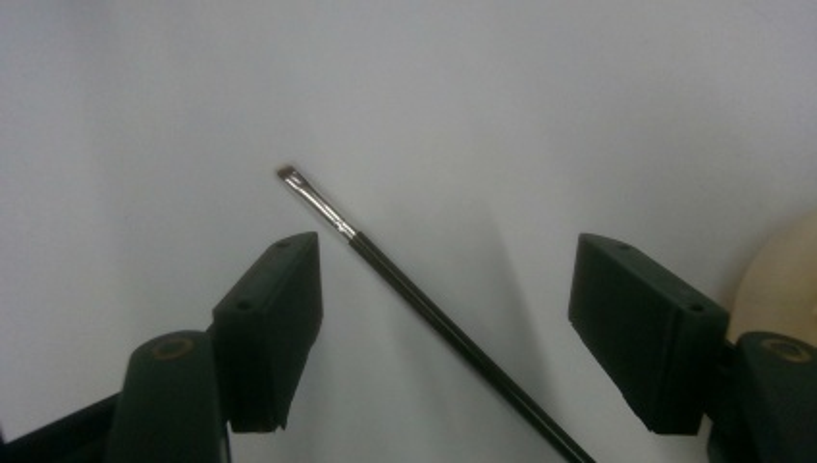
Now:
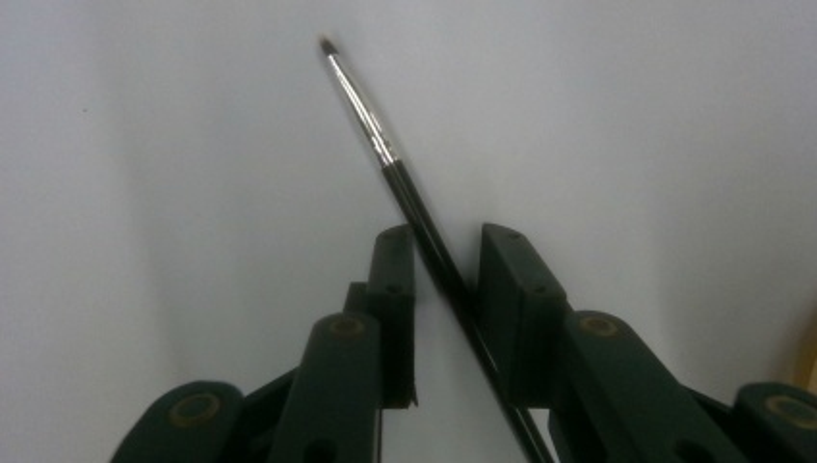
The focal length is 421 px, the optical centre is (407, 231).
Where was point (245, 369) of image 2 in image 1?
hidden
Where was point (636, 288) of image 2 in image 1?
hidden
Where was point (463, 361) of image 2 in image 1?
[448, 384]
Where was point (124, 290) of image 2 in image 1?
hidden
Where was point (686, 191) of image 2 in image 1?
[604, 219]
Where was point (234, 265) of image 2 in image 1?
hidden
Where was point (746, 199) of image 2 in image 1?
[651, 220]
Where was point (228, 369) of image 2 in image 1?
hidden
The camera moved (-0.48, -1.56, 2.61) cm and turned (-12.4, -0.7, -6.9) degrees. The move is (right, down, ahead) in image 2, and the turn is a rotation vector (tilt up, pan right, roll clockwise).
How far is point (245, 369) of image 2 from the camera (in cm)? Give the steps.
Match in image 1: hidden, so can't triangulate
Depth by eye: about 11.7 cm
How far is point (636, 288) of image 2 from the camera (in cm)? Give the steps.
Match in image 1: hidden, so can't triangulate
Depth by eye: about 11.4 cm
